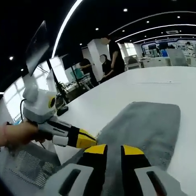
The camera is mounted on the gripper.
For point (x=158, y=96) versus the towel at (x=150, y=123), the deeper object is point (x=158, y=96).
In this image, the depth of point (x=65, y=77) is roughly 402.0 cm.
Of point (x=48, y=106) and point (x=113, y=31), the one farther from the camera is point (x=113, y=31).
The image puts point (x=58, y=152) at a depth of 22.1 cm.
